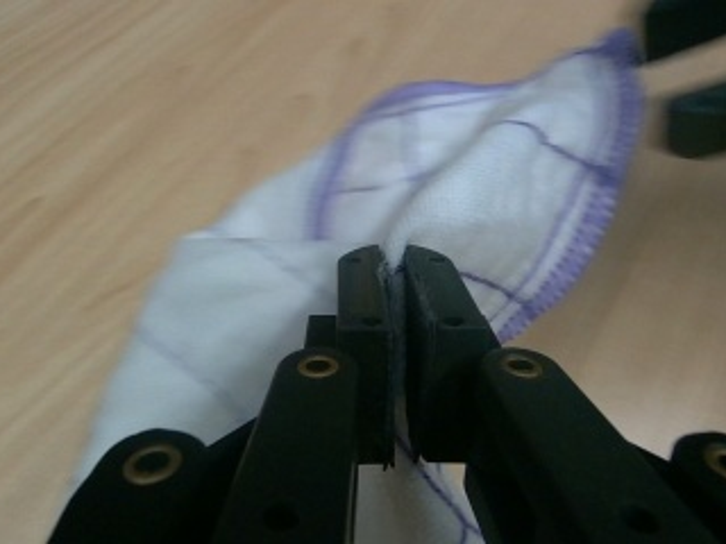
The depth of the cloth seen at (477,184) is 5.3in.
The distance from the camera to point (35,98) is 9.3in.
Straight-line distance, the cloth seen at (477,184) to point (12,153): 8.4in.
Of point (153,137) and point (14,486), the camera is closer to point (14,486).
Point (724,182) lies at a distance from point (35,98) of about 12.9in.
